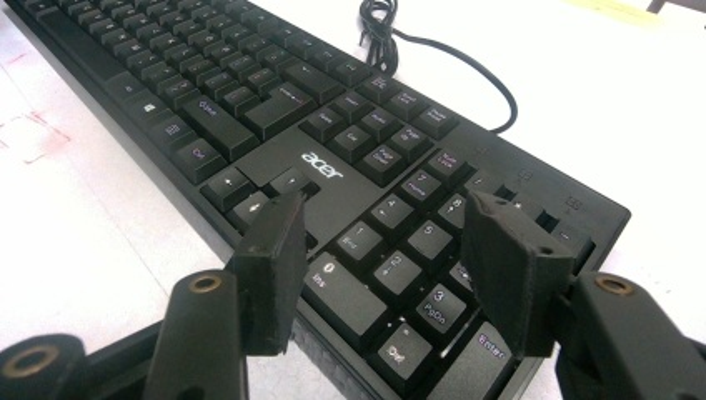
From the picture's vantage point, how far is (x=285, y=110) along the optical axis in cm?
18.3

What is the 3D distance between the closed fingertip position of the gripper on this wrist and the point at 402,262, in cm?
2.8

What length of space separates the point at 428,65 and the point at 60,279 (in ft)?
0.779

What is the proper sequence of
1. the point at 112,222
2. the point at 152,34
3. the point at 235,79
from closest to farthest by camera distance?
the point at 112,222 < the point at 235,79 < the point at 152,34

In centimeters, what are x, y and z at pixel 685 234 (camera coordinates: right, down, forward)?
(15.8, 1.6, 17.0)

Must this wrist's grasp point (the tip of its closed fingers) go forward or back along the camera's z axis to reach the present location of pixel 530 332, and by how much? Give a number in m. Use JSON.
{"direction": "back", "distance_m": 0.040}

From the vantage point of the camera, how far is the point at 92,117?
0.210 meters

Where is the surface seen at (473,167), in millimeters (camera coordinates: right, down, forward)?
(55, -15, 165)

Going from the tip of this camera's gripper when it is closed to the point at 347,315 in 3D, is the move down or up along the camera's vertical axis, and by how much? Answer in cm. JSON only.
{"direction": "down", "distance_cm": 3.2}

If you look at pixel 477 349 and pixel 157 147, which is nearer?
pixel 477 349

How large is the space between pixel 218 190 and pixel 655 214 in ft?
0.681

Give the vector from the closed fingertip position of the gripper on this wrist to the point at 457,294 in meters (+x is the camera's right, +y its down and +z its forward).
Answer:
(0.028, 0.027, 0.015)

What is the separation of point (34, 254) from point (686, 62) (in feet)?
1.382

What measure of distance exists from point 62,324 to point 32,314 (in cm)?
1.3

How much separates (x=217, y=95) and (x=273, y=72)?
0.120 feet

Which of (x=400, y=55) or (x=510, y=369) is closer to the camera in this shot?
(x=510, y=369)

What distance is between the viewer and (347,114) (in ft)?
0.595

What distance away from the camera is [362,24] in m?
0.290

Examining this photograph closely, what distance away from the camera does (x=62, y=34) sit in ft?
0.772

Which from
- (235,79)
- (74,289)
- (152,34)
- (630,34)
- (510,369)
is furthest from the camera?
(630,34)

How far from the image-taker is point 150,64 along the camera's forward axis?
21.1 centimetres

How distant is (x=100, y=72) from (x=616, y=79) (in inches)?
13.20

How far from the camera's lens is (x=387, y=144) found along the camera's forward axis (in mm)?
172

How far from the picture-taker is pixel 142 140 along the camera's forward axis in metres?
0.176

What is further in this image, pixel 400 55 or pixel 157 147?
pixel 400 55

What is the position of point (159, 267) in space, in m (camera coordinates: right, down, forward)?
(-0.080, 0.028, 0.150)

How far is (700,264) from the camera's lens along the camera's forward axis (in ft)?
0.525
